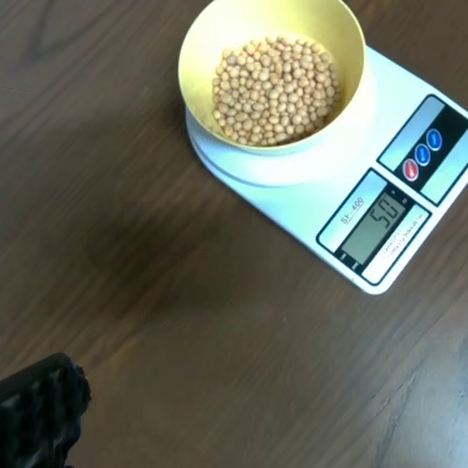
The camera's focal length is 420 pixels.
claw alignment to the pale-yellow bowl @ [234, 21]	left: 0.035m and up: 0.076m
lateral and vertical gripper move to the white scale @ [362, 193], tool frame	right: 0.056m and down: 0.035m
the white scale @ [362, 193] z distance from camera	0.303m
